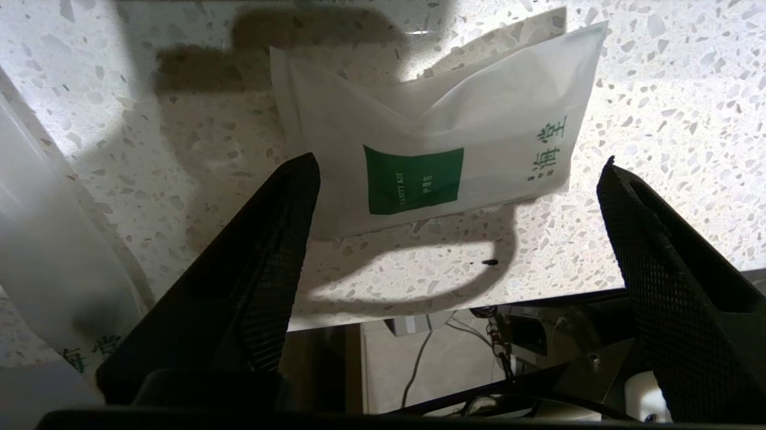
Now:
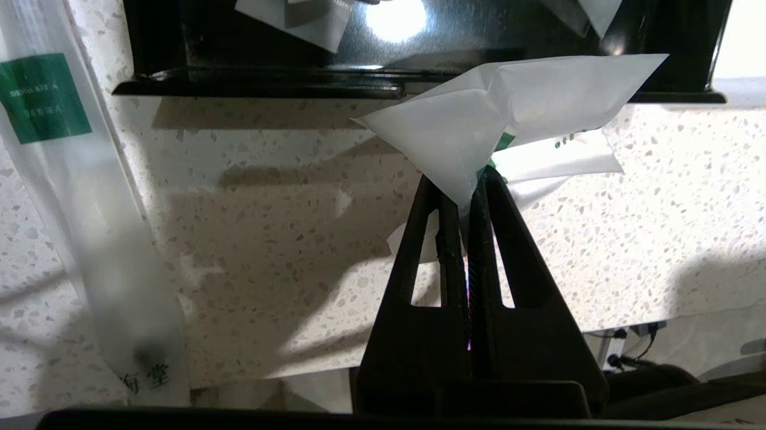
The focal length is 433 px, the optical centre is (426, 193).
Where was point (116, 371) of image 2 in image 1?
[52, 344]
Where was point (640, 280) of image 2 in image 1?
[751, 221]
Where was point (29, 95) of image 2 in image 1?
out of view
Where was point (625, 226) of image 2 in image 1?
[750, 150]
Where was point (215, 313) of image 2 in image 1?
[181, 264]
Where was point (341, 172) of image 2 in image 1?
[335, 71]
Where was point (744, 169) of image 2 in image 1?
out of view
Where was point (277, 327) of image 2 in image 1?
hidden
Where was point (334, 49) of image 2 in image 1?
out of view
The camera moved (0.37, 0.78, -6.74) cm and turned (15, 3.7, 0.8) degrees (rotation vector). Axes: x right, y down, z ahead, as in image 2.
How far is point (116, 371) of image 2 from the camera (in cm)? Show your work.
Match in image 1: (52, 344)
Lens distortion: too large to triangulate
Depth ≈ 17.7 cm
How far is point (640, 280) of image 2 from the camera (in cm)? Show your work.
Match in image 1: (751, 221)
Lens distortion: small
Corrected for the turn = (751, 221) rotated by (-15, -3.7, -0.8) degrees = (725, 331)
Disparity in x = 725 − 640 = 85 px
Pixels from centre = 725 − 426 = 299 px
Depth = (focal length × move right − pixels from centre × move ahead) ÷ disparity = (433 × 0.37 − 299 × (-6.74)) ÷ 85 = (160.21 − (-2015.26)) ÷ 85 = 2175.47 ÷ 85 = 25.6 cm
